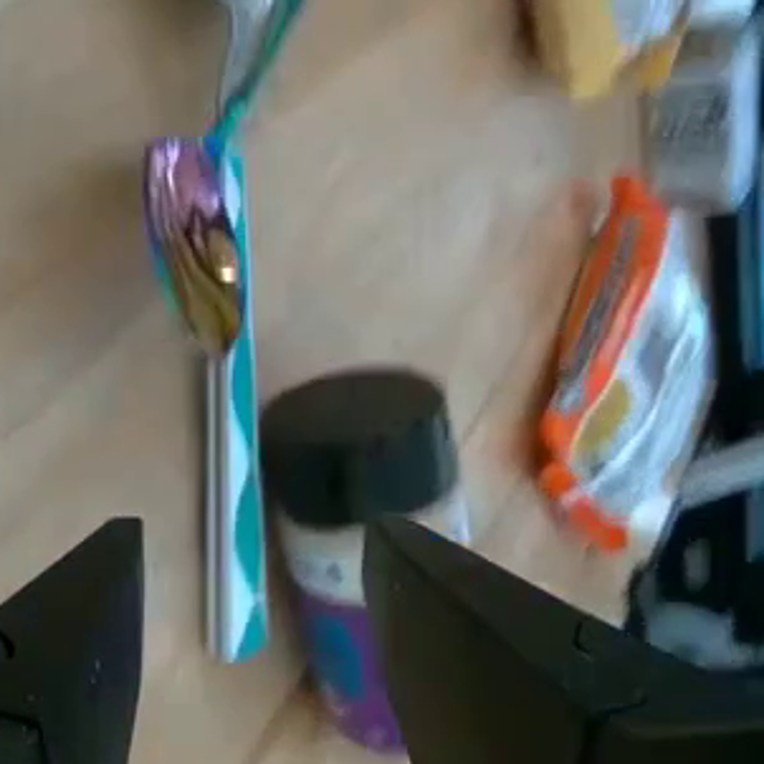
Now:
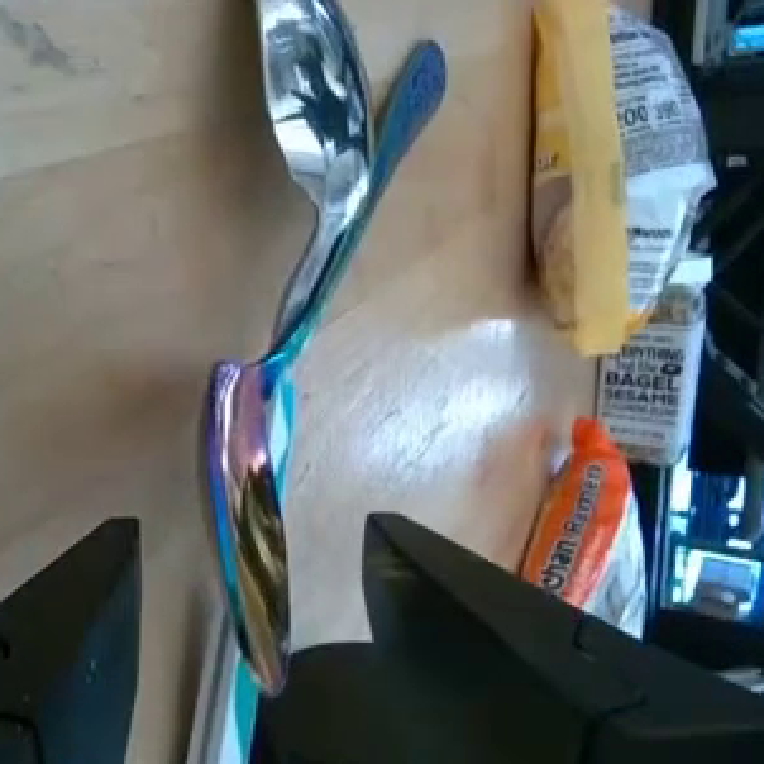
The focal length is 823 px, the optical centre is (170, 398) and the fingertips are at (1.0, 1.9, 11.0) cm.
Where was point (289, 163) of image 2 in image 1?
out of view
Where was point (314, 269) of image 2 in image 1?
[242, 57]
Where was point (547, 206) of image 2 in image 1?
out of view
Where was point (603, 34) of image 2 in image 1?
out of view
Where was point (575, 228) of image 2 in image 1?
out of view
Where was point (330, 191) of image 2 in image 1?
out of view
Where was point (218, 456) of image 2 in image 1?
[160, 211]
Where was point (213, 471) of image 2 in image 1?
[161, 221]
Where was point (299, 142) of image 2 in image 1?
out of view
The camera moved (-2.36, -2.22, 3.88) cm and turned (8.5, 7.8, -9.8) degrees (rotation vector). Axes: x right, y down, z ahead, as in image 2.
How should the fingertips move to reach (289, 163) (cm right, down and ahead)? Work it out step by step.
Match in image 1: out of view, so can't triangulate
Depth ≈ 13.0 cm
Right of the camera = (x - centre x) · depth / focal length = (289 - 170) · 13.0 / 823 = 1.9 cm
Down from the camera = (y - centre y) · depth / focal length = (163 - 398) · 13.0 / 823 = -3.7 cm
From the fingertips = (right, down, depth) - fingertips = (1.9, -3.7, 13.0) - (1.0, 1.9, 11.0) = (0.9, -5.6, 2.0) cm
Between the fingers? no
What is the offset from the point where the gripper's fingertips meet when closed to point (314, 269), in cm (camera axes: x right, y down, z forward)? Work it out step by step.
Match in image 1: (242, 57)
Lens distortion: small
Corrected for the turn = (242, 57) rotated by (-8.5, -7.8, 9.8) degrees = (173, 201)
Shift in x = 173 - 314 = -141 px
Pixels from centre = 173 - 170 = 3 px
Depth = (focal length · move right - pixels from centre · move ahead) / shift = (823 · (-2.36) - 3 · 3.88) / (-141) = (-1942.28 - 11.64) / (-141) = -1953.92 / (-141) = 13.9 cm
Right of the camera = (x - centre x) · depth / focal length = (314 - 170) · 13.9 / 823 = 2.4 cm
Down from the camera = (y - centre y) · depth / focal length = (269 - 398) · 13.9 / 823 = -2.2 cm
From the fingertips = (right, down, depth) - fingertips = (2.4, -2.2, 13.9) - (1.0, 1.9, 11.0) = (1.4, -4.1, 2.9) cm
Between the fingers? no
